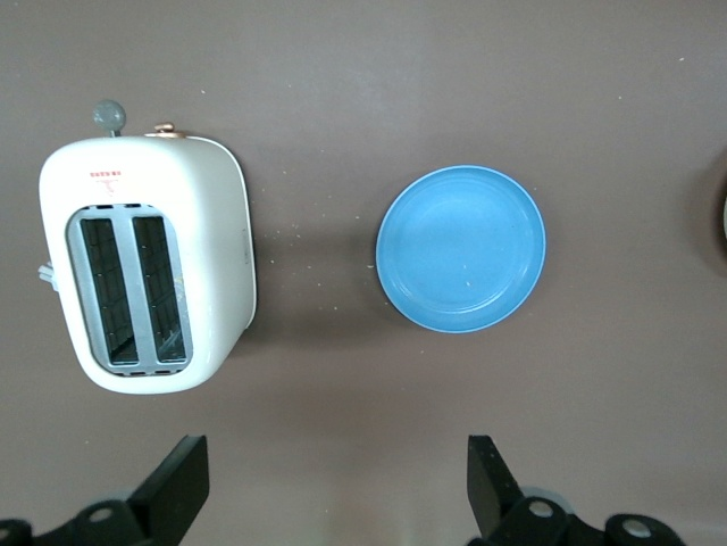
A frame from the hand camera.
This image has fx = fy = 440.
Which of the image's two halves, right or left, should you print if you want the white toaster out of the print?
Right.
Does the white toaster come after or before the image centre in a left-to-right scan?
Before.
